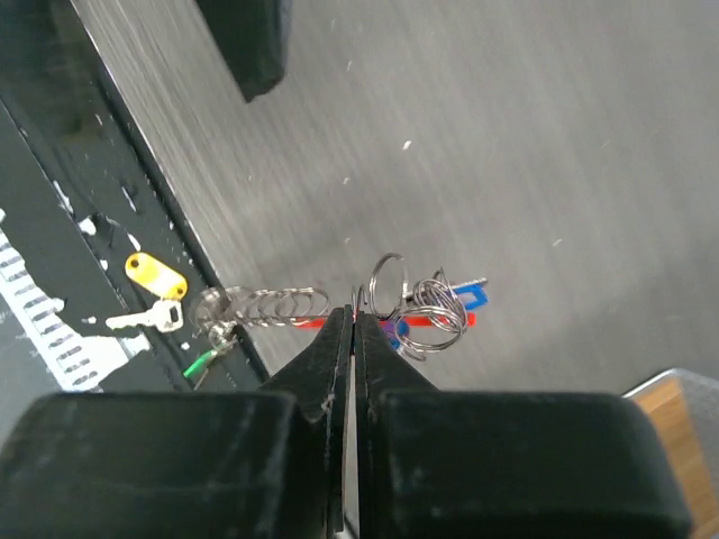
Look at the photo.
1. Picture the camera frozen in place: which way must the yellow-tagged key move to reach the horizontal centre of the image?
right
2. quick one: in the image, would the green tag go down or up to get to the yellow-tagged key?
up
3. Is the yellow-tagged key too wide for gripper fingers that max out at 0.48 inches? Yes or no?
Yes
